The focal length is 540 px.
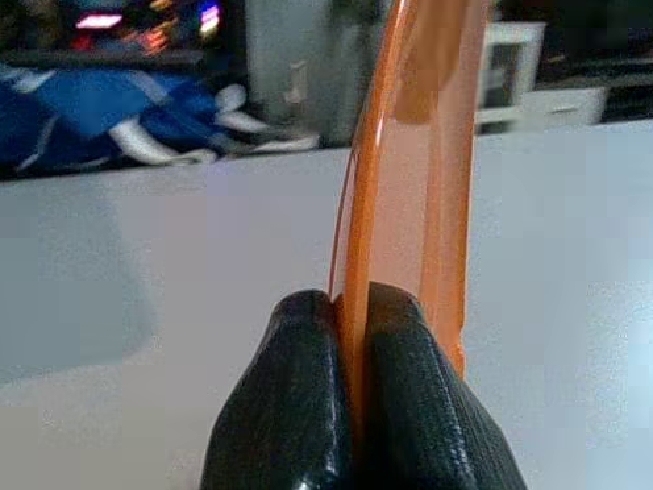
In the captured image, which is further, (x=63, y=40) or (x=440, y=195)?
(x=63, y=40)

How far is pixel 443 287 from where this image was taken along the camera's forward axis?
0.20 meters

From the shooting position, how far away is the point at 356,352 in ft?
0.24

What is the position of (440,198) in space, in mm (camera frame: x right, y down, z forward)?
(40, -16, 191)

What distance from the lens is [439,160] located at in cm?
18.7

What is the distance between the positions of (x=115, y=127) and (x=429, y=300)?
2.426 ft

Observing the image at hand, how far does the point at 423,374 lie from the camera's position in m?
0.07

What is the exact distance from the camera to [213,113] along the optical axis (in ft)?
3.06

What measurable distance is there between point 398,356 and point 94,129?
0.83 meters

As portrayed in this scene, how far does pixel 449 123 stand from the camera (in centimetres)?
18.8

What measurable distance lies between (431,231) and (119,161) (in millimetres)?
732

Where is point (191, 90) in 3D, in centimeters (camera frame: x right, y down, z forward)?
(-23.1, -26.4, 91.1)

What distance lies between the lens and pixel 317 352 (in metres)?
0.07

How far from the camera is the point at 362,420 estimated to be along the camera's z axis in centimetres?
6.7

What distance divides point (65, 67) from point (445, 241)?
31.47 inches

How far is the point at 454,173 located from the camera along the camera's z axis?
195mm

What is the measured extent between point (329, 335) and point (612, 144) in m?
0.96

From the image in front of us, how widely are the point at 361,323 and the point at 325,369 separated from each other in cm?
1.3

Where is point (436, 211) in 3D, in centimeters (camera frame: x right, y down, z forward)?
(3.8, -1.2, 19.1)

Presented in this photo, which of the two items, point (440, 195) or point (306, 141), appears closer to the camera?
point (440, 195)
